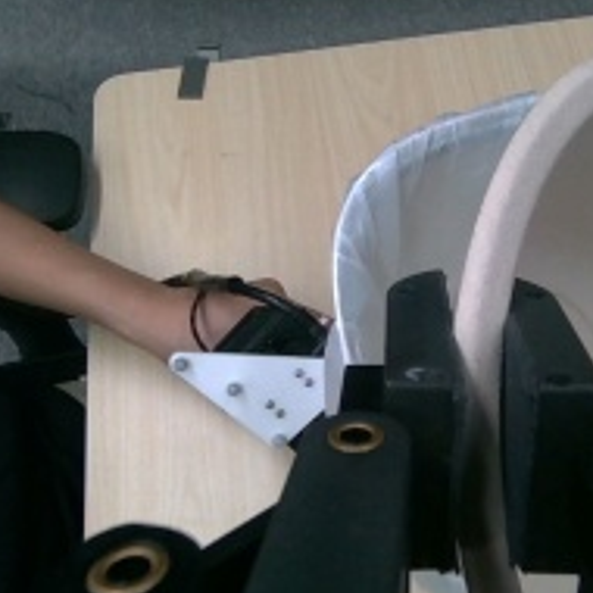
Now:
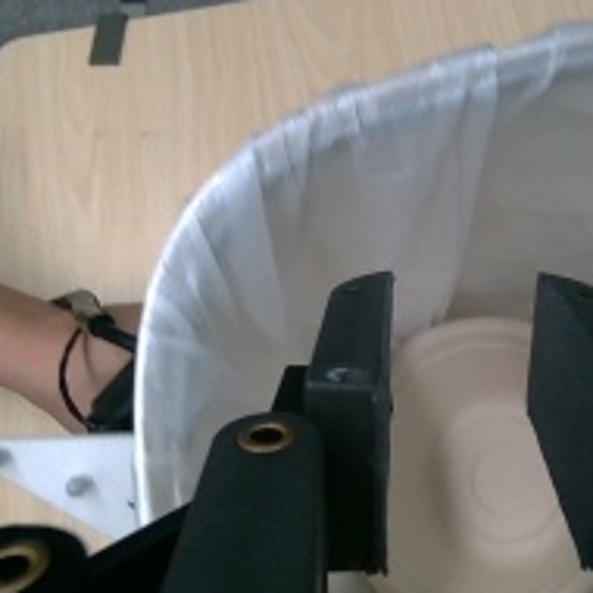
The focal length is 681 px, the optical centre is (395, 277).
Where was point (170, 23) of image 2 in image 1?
[243, 67]
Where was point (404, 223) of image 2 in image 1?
[470, 209]
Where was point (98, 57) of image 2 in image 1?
[185, 93]
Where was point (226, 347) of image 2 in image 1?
[374, 273]
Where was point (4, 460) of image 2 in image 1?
[186, 366]
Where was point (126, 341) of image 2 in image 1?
[259, 295]
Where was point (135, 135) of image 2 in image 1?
[217, 156]
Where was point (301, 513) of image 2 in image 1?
on the gripper
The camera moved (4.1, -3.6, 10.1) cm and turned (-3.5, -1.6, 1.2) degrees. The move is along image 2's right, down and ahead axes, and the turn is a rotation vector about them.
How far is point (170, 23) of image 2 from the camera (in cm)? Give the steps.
In image 1: (243, 67)
Lens distortion: small
Without the rotation = (243, 67) rotated by (3.5, 1.6, -1.2) degrees = (255, 25)
Disparity in x = 255 - 170 = 85 px
Pixels from centre = 255 - 395 = -140 px
Depth = (focal length * move right - pixels from centre * move ahead) / disparity = (681 * 4.1 - (-140) * 10.1) / 85 = (2792.1 - (-1414)) / 85 = 4206.1 / 85 = 49.5 cm
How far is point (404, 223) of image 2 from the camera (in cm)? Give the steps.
In image 1: (470, 209)
Lens distortion: small
Without the rotation = (470, 209) rotated by (3.5, 1.6, -1.2) degrees = (488, 165)
Disparity in x = 488 - 404 = 84 px
Pixels from centre = 488 - 395 = 93 px
Depth = (focal length * move right - pixels from centre * move ahead) / disparity = (681 * 4.1 - 93 * 10.1) / 84 = (2792.1 - 939.3) / 84 = 1852.8 / 84 = 22.1 cm
